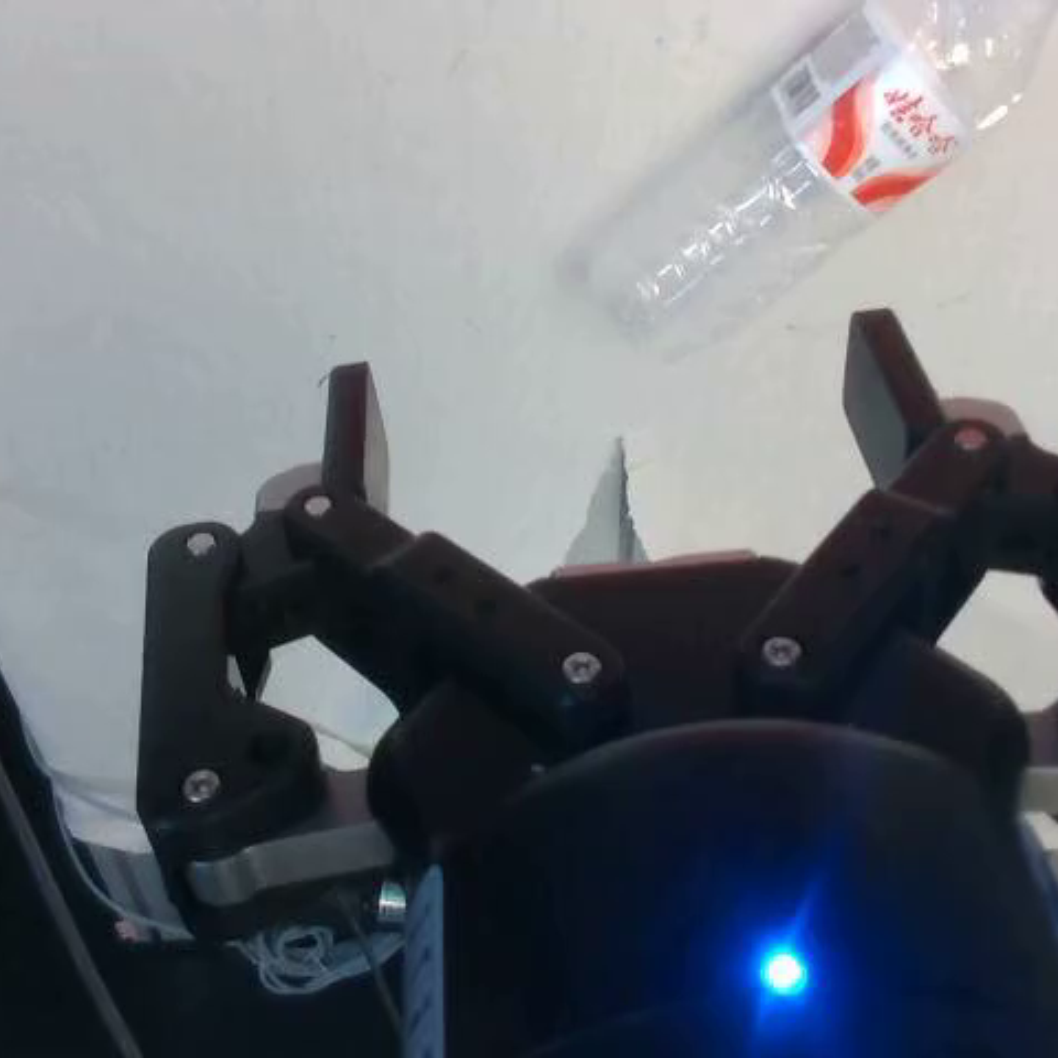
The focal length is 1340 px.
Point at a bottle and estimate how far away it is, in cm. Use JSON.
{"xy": [911, 78], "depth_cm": 49.0}
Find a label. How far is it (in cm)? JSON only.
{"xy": [867, 111], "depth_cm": 49.9}
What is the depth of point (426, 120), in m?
0.561
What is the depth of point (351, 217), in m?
0.594
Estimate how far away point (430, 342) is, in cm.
64.3
